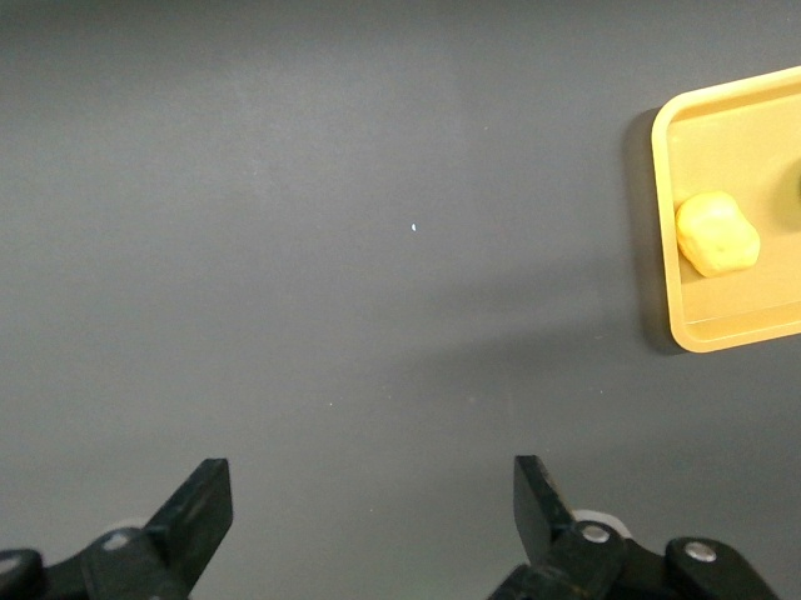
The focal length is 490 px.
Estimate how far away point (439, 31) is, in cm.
46.9
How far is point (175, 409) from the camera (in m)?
0.552
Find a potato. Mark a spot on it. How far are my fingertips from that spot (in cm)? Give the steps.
Where the fingertips would meet: at (373, 488), depth ≈ 16.4 cm
Potato: at (717, 235), depth ≈ 46.1 cm
Ahead = object depth - fingertip depth = 46.1 - 16.4 = 29.7 cm
Right of the fingertips ≈ 31.1 cm
Down from the fingertips ≈ -12.9 cm
Total distance = sqrt(ahead^2 + right^2 + down^2) = sqrt(29.7^2 + 31.1^2 + (-12.9)^2) = 44.9 cm
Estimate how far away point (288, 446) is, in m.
0.562
